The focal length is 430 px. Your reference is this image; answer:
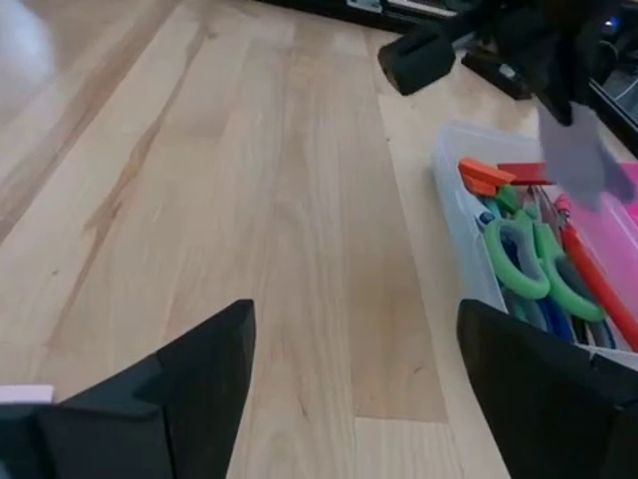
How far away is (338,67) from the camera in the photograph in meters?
0.479

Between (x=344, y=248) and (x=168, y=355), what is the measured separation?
0.208 metres

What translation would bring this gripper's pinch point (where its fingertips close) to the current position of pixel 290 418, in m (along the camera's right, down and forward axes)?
(-0.022, 0.060, 0.080)

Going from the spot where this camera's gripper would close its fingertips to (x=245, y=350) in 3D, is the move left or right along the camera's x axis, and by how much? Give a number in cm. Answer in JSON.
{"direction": "left", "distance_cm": 2.5}

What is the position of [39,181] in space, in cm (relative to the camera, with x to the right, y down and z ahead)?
(-17.0, -3.5, 25.8)

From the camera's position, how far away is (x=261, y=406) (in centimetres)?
19.1

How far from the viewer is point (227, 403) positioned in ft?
0.271

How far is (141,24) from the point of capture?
449 mm

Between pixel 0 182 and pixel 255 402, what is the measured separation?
20.2 centimetres

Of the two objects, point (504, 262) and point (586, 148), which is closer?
point (504, 262)

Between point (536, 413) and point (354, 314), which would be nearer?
point (536, 413)

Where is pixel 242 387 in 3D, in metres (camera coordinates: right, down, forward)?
(-0.017, 0.032, 0.092)

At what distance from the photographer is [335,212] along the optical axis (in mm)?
299

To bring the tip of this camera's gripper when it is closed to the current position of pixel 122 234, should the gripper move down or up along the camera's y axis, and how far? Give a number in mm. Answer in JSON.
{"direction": "up", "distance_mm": 22}

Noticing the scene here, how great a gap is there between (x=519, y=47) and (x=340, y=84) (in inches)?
9.39

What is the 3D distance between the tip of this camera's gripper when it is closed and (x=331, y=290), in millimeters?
139

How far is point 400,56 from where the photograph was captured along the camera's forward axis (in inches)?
9.13

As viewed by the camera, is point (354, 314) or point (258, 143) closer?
point (354, 314)

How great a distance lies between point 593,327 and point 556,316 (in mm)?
19

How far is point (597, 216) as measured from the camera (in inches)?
12.90

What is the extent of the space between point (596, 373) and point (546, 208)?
0.306 metres

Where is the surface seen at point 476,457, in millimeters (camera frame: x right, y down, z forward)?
(72, 100, 196)

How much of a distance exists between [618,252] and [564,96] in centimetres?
12.1

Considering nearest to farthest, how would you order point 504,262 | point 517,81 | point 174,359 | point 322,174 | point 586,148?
point 174,359
point 504,262
point 586,148
point 322,174
point 517,81

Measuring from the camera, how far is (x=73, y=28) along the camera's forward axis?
1.342ft

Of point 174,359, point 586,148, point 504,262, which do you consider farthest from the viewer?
point 586,148

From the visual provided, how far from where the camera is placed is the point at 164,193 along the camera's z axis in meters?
0.275
